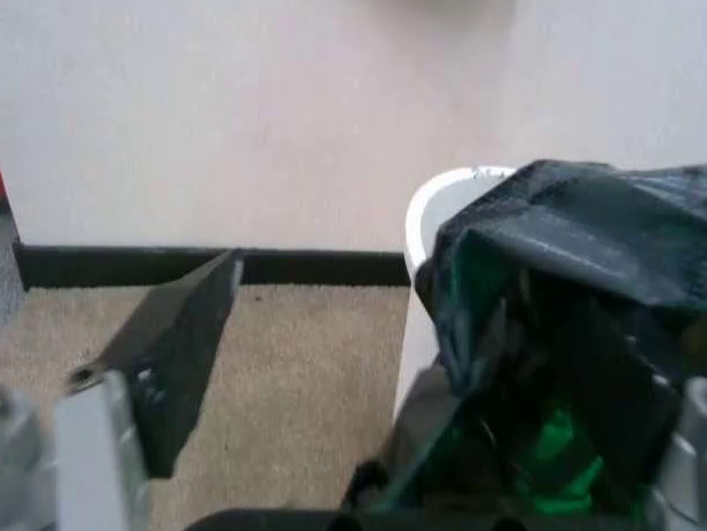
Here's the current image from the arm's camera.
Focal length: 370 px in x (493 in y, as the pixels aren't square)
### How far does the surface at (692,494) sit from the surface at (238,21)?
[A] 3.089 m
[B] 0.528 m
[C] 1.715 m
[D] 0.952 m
[B]

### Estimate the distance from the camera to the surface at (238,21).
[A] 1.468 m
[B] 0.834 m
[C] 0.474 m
[C]

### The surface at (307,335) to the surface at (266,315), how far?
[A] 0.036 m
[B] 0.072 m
[B]

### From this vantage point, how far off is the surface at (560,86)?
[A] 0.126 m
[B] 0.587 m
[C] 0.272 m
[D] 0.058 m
[B]

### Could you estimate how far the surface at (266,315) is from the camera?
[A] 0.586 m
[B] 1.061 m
[A]

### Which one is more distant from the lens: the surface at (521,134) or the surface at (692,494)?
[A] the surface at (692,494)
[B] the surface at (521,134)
[B]

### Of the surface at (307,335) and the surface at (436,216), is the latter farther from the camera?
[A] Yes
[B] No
[B]

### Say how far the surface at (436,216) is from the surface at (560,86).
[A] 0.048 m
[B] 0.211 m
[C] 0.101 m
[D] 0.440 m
[D]

